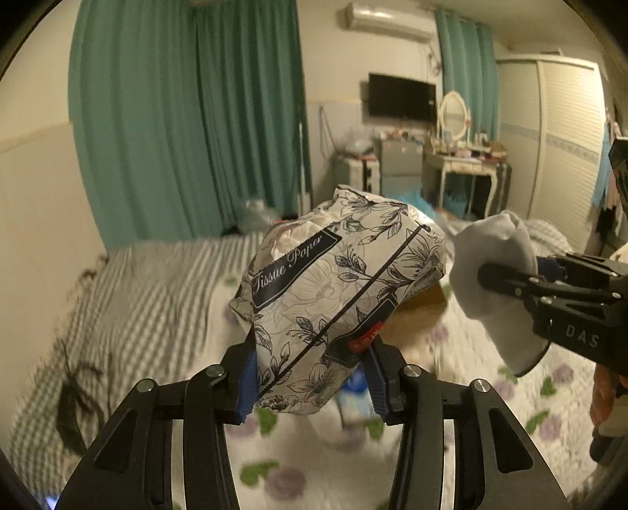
(1) Is the point at (288, 429) further back in the scene than the grey striped blanket at (137, 290)?
Solution: no
(2) Estimate how far from the lens the point at (225, 200) is. Tell me briefly.
Solution: The camera sees the point at (225, 200) at a depth of 210.7 centimetres.
